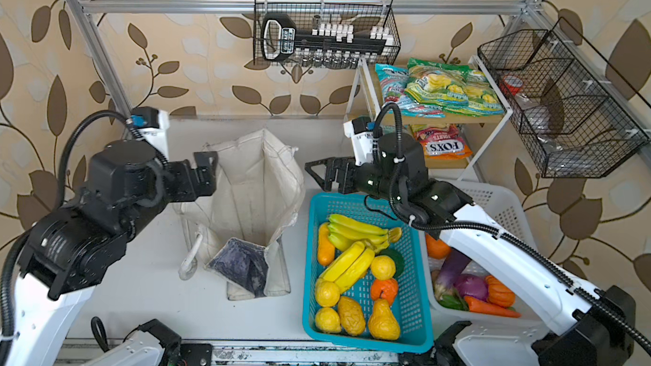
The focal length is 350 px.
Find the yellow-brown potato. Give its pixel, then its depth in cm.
(351, 310), 77.9 cm
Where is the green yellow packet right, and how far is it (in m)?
(483, 99), 0.762 m
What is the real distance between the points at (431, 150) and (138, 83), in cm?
92.9
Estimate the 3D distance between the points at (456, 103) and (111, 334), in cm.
91.7
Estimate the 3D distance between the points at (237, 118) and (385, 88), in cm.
58.4
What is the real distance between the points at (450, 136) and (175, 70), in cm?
83.9
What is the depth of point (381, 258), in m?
0.80
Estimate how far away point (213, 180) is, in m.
0.53
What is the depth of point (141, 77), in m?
1.14
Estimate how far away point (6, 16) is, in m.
0.71
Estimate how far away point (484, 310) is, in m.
0.75
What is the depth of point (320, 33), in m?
0.84
